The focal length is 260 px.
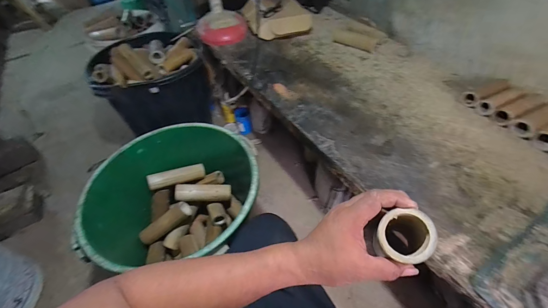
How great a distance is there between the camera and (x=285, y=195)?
1.246 m

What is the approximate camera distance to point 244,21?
1195 mm

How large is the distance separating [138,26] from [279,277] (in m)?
1.477

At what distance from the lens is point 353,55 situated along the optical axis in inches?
41.30

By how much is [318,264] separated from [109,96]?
1016 millimetres

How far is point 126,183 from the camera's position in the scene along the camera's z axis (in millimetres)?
757

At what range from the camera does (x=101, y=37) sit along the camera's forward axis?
129.2 centimetres

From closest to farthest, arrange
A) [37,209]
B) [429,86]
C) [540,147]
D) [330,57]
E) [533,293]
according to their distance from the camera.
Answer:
[533,293] < [540,147] < [429,86] < [330,57] < [37,209]

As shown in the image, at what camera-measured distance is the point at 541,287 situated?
1.423 ft

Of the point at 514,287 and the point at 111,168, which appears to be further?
the point at 111,168

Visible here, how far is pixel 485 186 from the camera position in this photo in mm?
635

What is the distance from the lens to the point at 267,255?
314 millimetres

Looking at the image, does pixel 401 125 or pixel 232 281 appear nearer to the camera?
pixel 232 281

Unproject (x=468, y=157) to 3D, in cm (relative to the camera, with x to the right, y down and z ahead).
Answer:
(50.9, 1.0, 68.4)

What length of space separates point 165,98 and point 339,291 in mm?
1030

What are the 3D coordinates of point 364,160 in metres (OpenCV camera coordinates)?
(0.240, 0.017, 0.690)

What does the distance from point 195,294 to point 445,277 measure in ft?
1.630

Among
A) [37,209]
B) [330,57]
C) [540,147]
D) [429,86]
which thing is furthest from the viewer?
[37,209]

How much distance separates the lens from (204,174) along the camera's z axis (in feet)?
3.077

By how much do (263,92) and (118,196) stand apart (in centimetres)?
54.5

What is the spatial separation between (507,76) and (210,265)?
107.5cm

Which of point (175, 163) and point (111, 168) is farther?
point (175, 163)

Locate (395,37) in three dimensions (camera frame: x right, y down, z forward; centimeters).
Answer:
(49.9, -47.7, 107.1)
